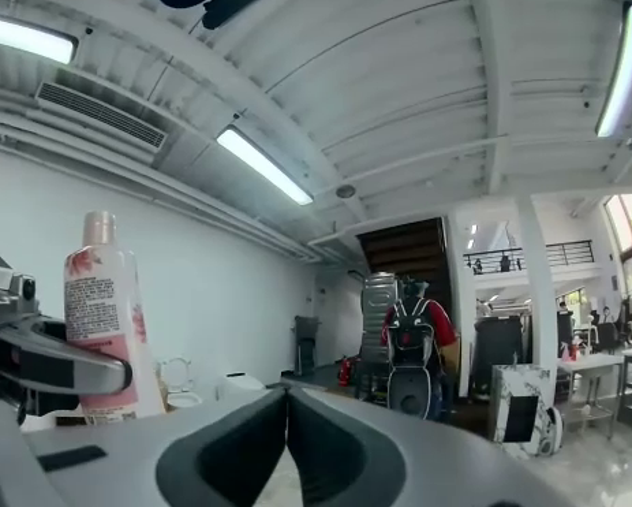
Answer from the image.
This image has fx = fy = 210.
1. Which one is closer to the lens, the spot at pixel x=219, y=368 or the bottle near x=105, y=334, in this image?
The bottle near x=105, y=334.
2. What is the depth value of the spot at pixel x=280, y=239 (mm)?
The spot at pixel x=280, y=239 sits about 3383 millimeters away.
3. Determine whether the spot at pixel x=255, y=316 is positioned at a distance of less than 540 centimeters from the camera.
Yes.
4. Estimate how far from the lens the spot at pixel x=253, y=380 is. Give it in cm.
Somewhere near 232.8 centimeters.
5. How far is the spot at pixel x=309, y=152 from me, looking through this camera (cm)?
205.2 centimeters, roughly.
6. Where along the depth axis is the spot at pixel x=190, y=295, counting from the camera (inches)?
Estimated at 92.2 inches.
